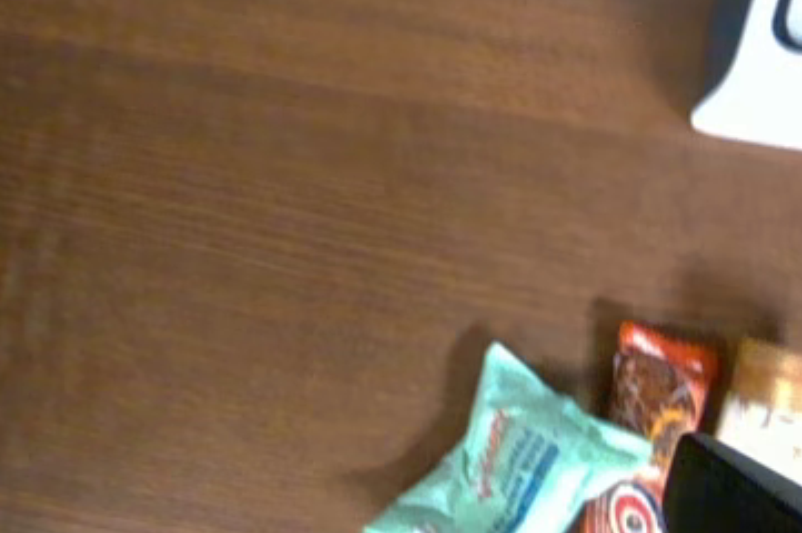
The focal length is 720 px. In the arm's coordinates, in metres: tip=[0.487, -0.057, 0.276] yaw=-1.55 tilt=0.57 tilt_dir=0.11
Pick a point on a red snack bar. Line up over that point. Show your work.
Red snack bar: pixel (665, 367)
Spot straight below the gripper: (344, 352)
Error right in the image ≈ 0.161 m
Error up in the image ≈ -0.005 m
Image right, in the arm's axes = (cos(yaw), sin(yaw)) = (cos(-1.55), sin(-1.55)) = (0.021, -1.000)
Image up, in the arm's axes = (-sin(yaw), cos(yaw)) = (1.000, 0.021)
Move = error right × image right + error up × image up = 0.161 × (0.021, -1.000) + (-0.005) × (1.000, 0.021) = (-0.002, -0.161) m
Target = tip + move = (0.487, -0.057) + (-0.002, -0.161) = (0.485, -0.218) m
Length of the move = √((-0.002)² + (-0.161)²) = 0.161 m
Lined up before moving (within 0.02 m)? 0.161 ≥ 0.02, so no
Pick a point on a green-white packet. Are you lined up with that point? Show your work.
Green-white packet: pixel (469, 531)
Spot straight below the gripper: (344, 352)
Error right in the image ≈ 0.061 m
Error up in the image ≈ -0.083 m
Image right, in the arm's axes = (cos(yaw), sin(yaw)) = (cos(-1.55), sin(-1.55)) = (0.021, -1.000)
Image up, in the arm's axes = (-sin(yaw), cos(yaw)) = (1.000, 0.021)
Move = error right × image right + error up × image up = 0.061 × (0.021, -1.000) + (-0.083) × (1.000, 0.021) = (-0.082, -0.063) m
Target = tip + move = (0.487, -0.057) + (-0.082, -0.063) = (0.405, -0.120) m
Length of the move = √((-0.082)² + (-0.063)²) = 0.103 m
Lined up (within 0.02 m)? 0.103 ≥ 0.02, so no
